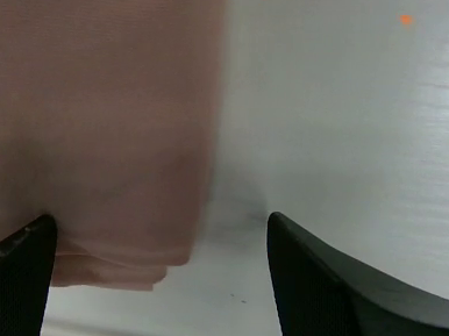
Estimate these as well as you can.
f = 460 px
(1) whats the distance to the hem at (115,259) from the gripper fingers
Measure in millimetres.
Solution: 24 mm
